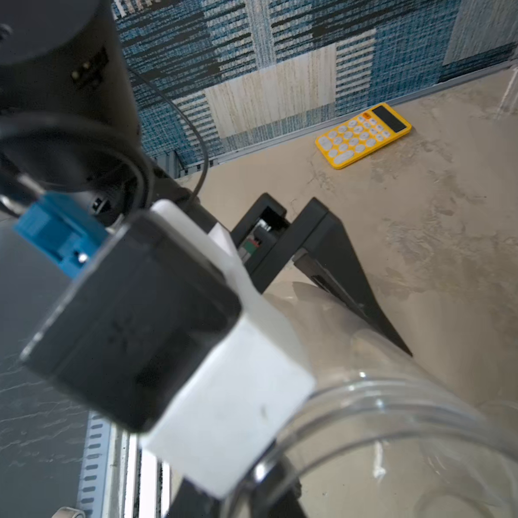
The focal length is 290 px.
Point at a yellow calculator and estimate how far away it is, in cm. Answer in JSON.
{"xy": [378, 126], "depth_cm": 50.9}
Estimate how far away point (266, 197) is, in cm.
13.3
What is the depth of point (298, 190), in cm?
51.2
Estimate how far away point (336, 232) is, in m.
0.129
